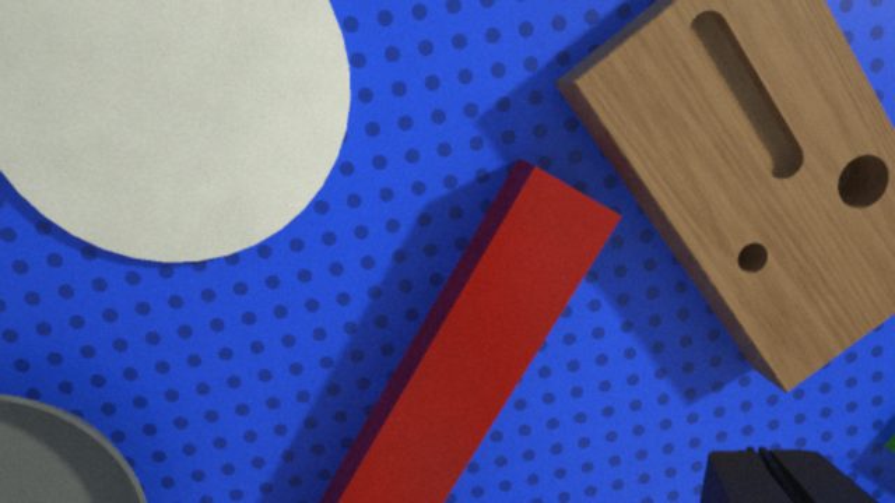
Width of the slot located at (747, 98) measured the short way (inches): 0.4
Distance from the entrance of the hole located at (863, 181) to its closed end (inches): 0.6
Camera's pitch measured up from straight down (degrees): 16
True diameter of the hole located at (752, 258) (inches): 0.3
